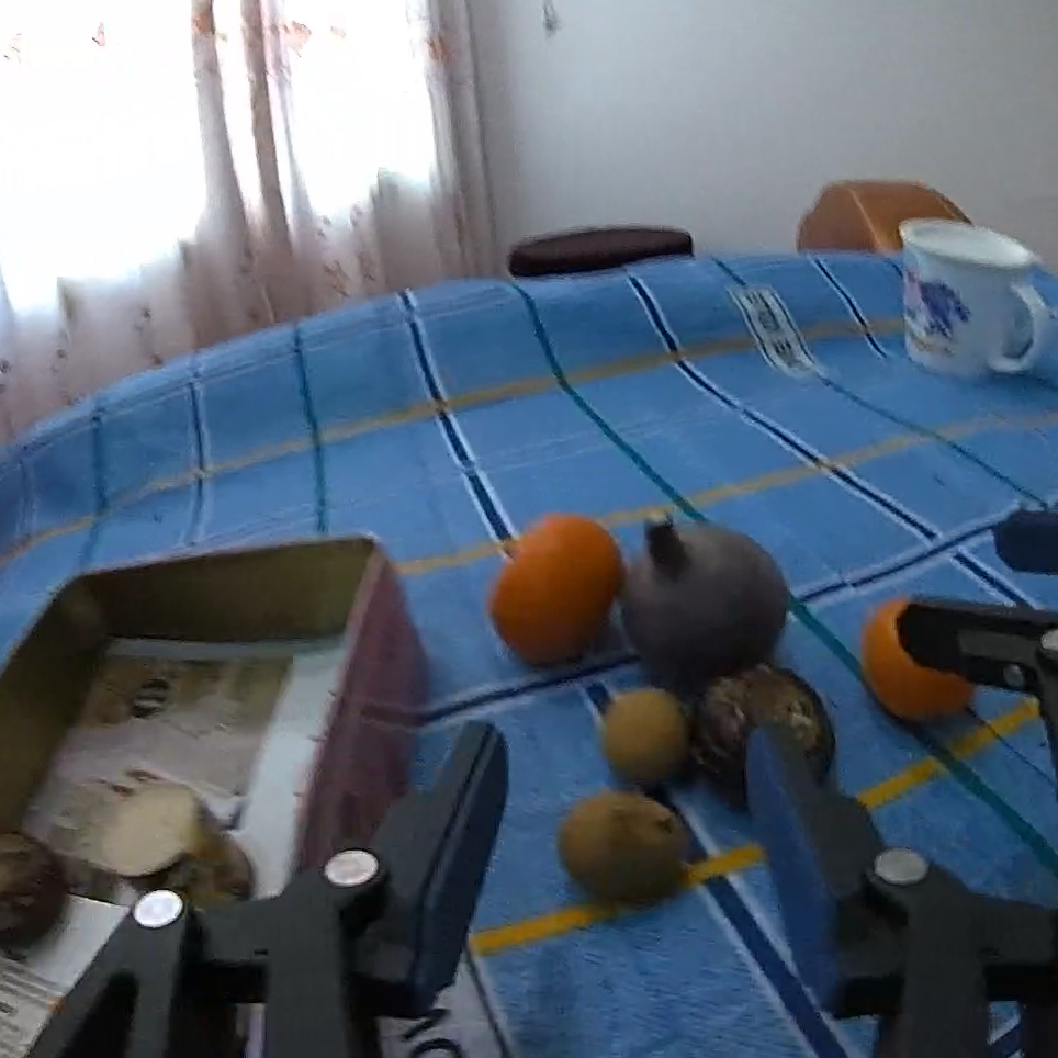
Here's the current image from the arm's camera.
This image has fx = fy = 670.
If the small orange at (915, 694) and the kiwi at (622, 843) swapped places, on which side of the kiwi would the small orange at (915, 694) then be in the image, left or right? Answer in JSON.
Answer:
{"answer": "left"}
After a horizontal mirror of the image, is the kiwi found to the left or right of the small orange at (915, 694)? Answer in JSON.
Answer:
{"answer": "right"}
